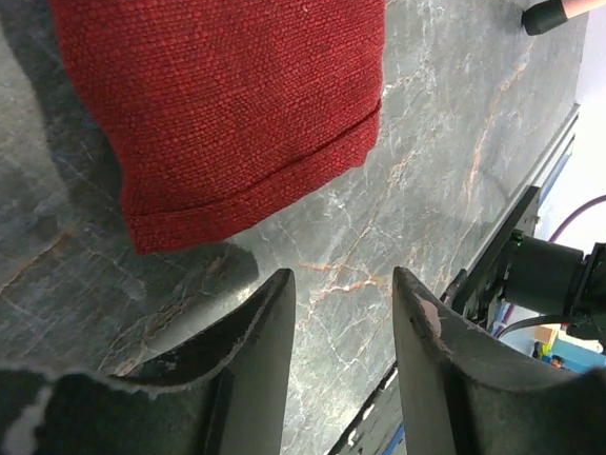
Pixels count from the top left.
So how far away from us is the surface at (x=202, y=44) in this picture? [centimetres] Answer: 8.4 cm.
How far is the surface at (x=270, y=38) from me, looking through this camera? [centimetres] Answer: 9.4 cm.
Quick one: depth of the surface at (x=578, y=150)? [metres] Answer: 0.594 m.
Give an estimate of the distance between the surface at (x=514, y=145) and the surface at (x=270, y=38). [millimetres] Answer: 323 mm.
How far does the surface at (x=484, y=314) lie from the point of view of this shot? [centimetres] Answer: 36.0 cm.
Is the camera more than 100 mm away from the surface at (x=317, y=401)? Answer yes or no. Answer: Yes.
